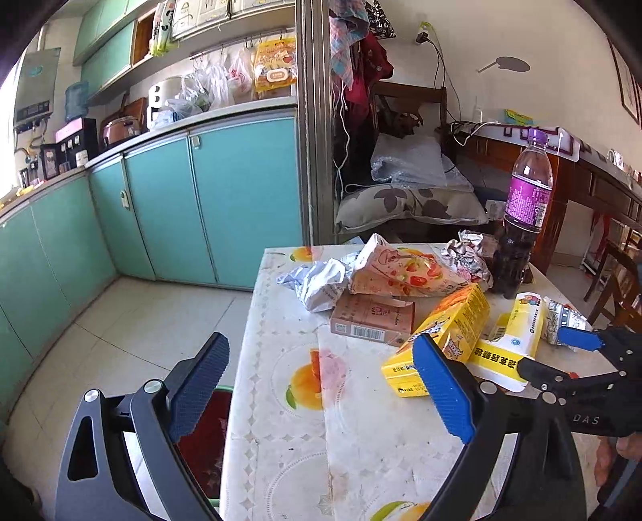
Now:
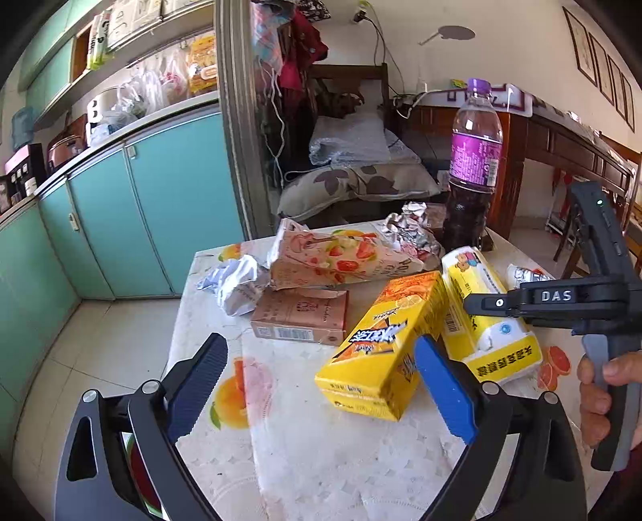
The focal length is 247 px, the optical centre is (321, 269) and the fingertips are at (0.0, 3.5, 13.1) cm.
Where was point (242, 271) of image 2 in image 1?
[330, 273]
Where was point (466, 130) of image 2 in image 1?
[523, 174]
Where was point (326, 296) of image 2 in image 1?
[396, 304]
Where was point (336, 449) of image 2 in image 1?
[397, 432]
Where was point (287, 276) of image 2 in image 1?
[364, 283]
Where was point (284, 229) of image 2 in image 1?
[376, 243]
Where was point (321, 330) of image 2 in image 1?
[392, 333]
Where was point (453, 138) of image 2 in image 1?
[512, 181]
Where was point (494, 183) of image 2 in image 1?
[541, 224]
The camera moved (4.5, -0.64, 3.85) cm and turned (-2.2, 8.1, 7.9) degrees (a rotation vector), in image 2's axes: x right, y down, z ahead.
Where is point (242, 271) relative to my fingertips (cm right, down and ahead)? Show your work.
Same point in image 1: (330, 273)
Lens distortion: small
Corrected for the turn = (330, 273) rotated by (2.2, -8.1, -7.9) degrees = (295, 265)
Parallax in x = 295 - 242 = 53 px
Pixels from centre = 295 - 321 = -26 px
Depth = (focal length * move right - pixels from centre * move ahead) / parallax = (247 * 4.5 - (-26) * 3.85) / 53 = (1111.5 - (-100.1)) / 53 = 1211.6 / 53 = 22.9 cm
Right of the camera ≈ -7.6 cm
Down from the camera ≈ 0.2 cm
Offset = (right, down, depth) - fingertips = (-7.6, 0.2, 22.9) - (0.0, 3.5, 13.1) = (-7.6, -3.3, 9.8) cm
If I closed now, would that point be between the fingertips? no
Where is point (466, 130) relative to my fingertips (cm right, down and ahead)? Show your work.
Same point in image 1: (523, 174)
Lens distortion: too large to triangulate
Depth by eye ≈ 20.5 cm
Right of the camera ≈ 15.9 cm
Down from the camera ≈ -15.3 cm
Offset = (right, down, depth) - fingertips = (15.9, -15.3, 20.5) - (0.0, 3.5, 13.1) = (15.9, -18.8, 7.4) cm
If I closed now, would that point be between the fingertips? no
